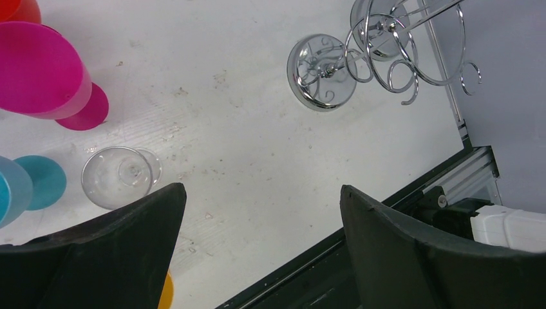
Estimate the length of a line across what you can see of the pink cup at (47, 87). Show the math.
Physical size: about 7.7 cm
Edge pixels: (39, 118), (62, 37)
Size in the image = sqrt((62 - 39)^2 + (118 - 37)^2) = 84 px
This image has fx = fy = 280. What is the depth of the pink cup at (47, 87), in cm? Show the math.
Distance = focal length * physical size / size in the image = 280 * 7.7 / 84 = 25.7 cm
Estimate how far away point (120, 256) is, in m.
0.087
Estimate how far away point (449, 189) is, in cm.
67.5
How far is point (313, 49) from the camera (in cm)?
52.1
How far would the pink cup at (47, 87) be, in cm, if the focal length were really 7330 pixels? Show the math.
Distance = focal length * physical size / size in the image = 7330 * 7.7 / 84 = 671.9 cm
